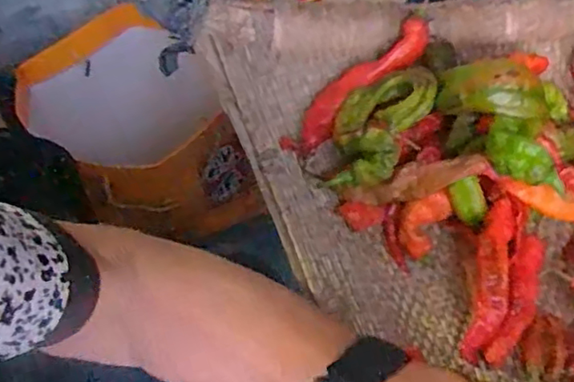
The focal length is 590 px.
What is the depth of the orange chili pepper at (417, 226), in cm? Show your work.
Endpoints: (445, 190), (406, 253)
Actual size ≈ 5.8 cm
Apparent size = √((445 − 406)² + (253 − 190)²) = 74 px
Distance from the camera = focal length × actual size ÷ apparent size = 590 × 5.8 ÷ 74 = 46.2 cm
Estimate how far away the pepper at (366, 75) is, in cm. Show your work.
Endpoints: (297, 141), (427, 25)
Actual size ≈ 14.7 cm
Apparent size = √((427 − 297)² + (141 − 25)²) = 174 px
Distance from the camera = focal length × actual size ÷ apparent size = 590 × 14.7 ÷ 174 = 49.8 cm
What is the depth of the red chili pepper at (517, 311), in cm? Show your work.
Endpoints: (538, 237), (497, 366)
Actual size ≈ 10.2 cm
Apparent size = √((538 − 497)² + (366 − 237)²) = 135 px
Distance from the camera = focal length × actual size ÷ apparent size = 590 × 10.2 ÷ 135 = 44.6 cm
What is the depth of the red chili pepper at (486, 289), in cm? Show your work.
Endpoints: (504, 195), (476, 361)
Actual size ≈ 12.5 cm
Apparent size = √((504 − 476)² + (361 − 195)²) = 168 px
Distance from the camera = focal length × actual size ÷ apparent size = 590 × 12.5 ÷ 168 = 43.9 cm
